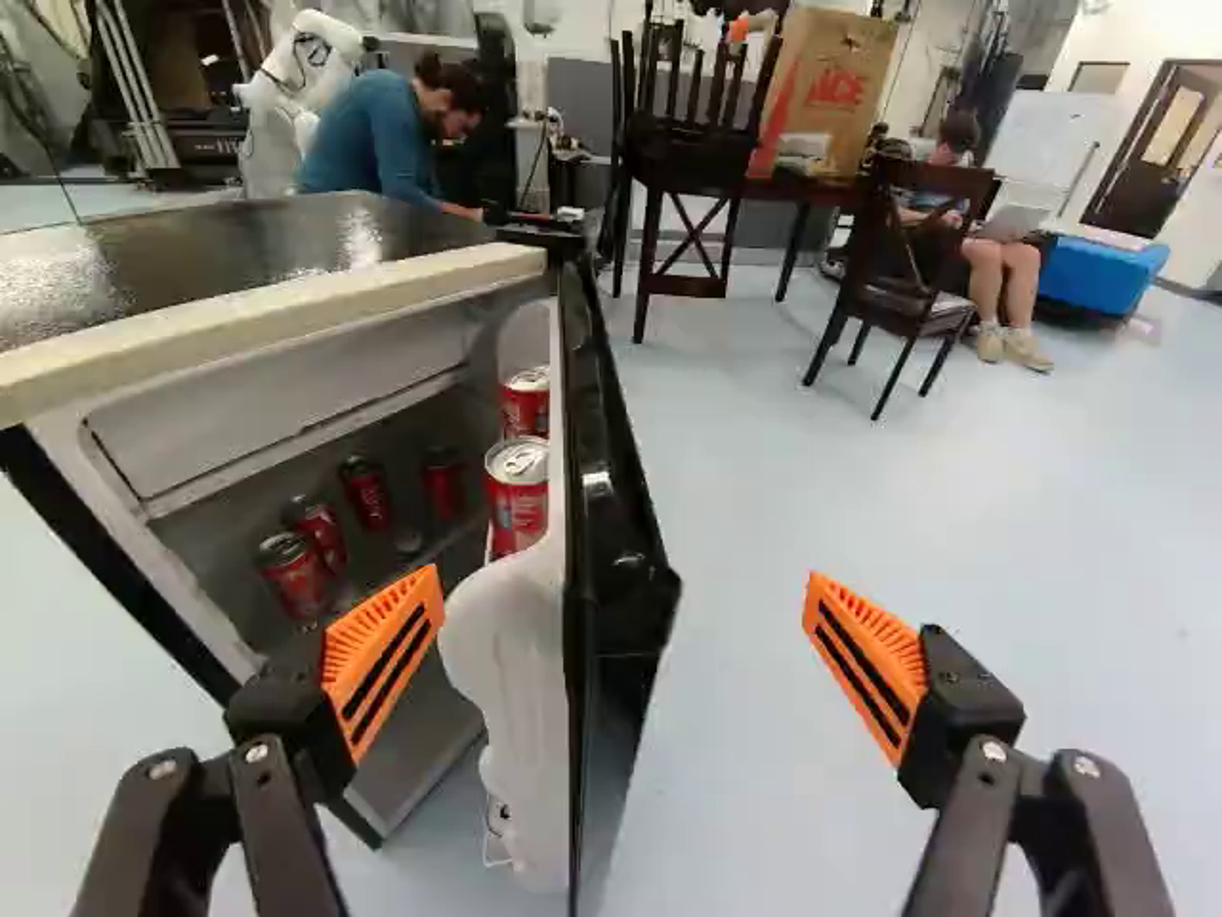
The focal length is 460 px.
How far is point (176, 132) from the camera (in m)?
3.769
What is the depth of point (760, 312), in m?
2.801
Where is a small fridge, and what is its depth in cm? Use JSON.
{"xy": [287, 346], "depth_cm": 32.2}
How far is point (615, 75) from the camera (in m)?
2.148
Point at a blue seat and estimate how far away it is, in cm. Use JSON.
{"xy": [1104, 270], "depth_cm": 285.0}
